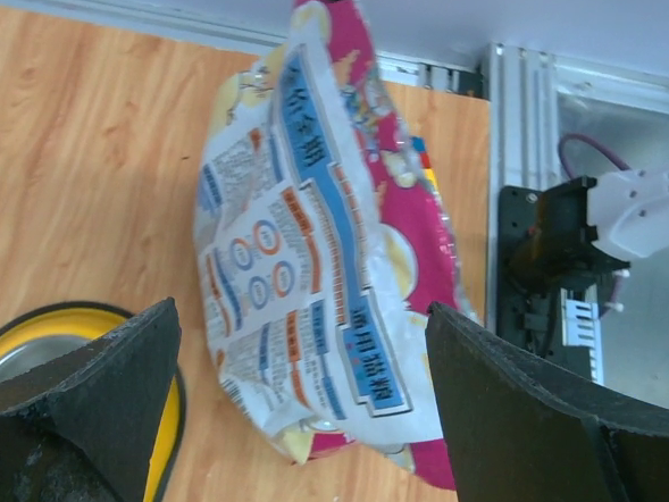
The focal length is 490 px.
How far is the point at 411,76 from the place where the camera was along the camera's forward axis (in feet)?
2.174

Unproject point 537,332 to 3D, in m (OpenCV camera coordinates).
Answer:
(0.215, 0.086, 0.532)

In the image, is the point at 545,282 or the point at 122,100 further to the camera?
the point at 122,100

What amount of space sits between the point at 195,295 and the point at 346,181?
0.280 metres

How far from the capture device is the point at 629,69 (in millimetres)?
680

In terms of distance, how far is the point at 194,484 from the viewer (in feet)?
1.441

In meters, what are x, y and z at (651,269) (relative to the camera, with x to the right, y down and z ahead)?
(0.369, 0.022, 0.590)

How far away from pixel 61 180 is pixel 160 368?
46.8cm

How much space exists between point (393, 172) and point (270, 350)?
143 mm

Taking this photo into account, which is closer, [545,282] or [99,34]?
[545,282]

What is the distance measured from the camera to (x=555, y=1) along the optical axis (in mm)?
599

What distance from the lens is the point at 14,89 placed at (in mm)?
534

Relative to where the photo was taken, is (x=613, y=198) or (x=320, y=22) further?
(x=613, y=198)

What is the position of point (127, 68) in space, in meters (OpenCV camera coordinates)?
(-0.245, -0.216, 0.566)

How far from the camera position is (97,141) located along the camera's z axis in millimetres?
531

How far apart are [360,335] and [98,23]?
549mm

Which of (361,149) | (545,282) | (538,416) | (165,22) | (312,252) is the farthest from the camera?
(165,22)

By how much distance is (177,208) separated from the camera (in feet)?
1.710

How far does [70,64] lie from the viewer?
0.556 m

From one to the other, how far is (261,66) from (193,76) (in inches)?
10.41

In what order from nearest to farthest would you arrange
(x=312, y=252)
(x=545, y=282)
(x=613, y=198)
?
1. (x=312, y=252)
2. (x=613, y=198)
3. (x=545, y=282)

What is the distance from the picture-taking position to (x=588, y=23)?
24.50 inches

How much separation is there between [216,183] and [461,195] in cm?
30.7
